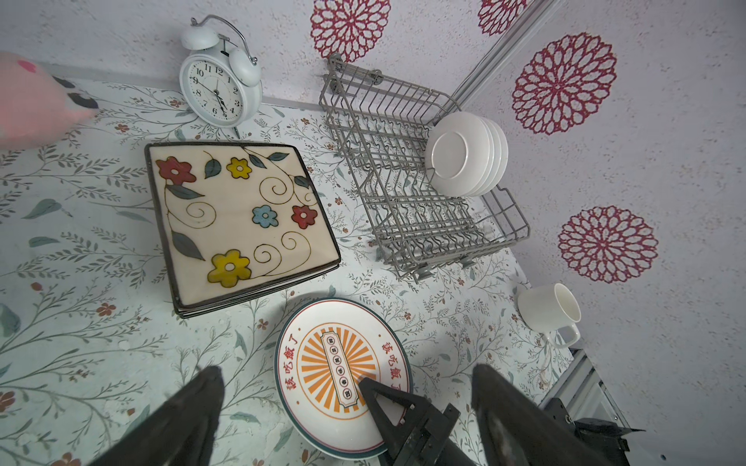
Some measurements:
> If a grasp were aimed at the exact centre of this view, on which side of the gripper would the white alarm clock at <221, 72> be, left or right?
left
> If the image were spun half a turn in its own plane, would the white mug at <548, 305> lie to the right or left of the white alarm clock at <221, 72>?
left
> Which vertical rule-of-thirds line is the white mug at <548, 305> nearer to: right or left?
right
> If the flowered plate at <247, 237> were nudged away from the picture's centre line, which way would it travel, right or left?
left
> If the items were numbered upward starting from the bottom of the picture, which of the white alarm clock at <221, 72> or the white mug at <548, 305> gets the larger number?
the white alarm clock
